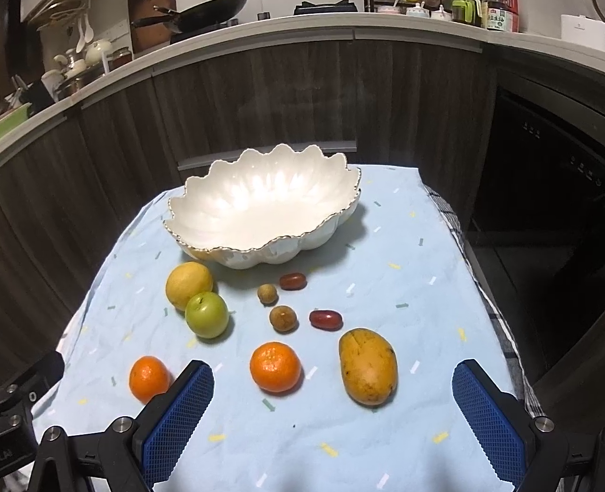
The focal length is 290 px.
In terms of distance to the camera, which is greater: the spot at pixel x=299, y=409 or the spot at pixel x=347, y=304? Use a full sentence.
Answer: Measured from the camera, the farther of the spot at pixel x=299, y=409 and the spot at pixel x=347, y=304 is the spot at pixel x=347, y=304.
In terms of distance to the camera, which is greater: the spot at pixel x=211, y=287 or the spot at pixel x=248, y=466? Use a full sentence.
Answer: Measured from the camera, the farther of the spot at pixel x=211, y=287 and the spot at pixel x=248, y=466 is the spot at pixel x=211, y=287.
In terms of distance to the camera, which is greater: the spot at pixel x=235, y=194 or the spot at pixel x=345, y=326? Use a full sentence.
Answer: Measured from the camera, the farther of the spot at pixel x=235, y=194 and the spot at pixel x=345, y=326 is the spot at pixel x=235, y=194.
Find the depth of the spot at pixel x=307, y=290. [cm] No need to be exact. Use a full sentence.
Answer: The estimated depth of the spot at pixel x=307, y=290 from the camera is 33 centimeters.
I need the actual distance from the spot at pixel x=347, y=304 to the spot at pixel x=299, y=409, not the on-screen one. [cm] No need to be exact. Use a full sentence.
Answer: The straight-line distance between the spot at pixel x=347, y=304 and the spot at pixel x=299, y=409 is 13 centimeters.
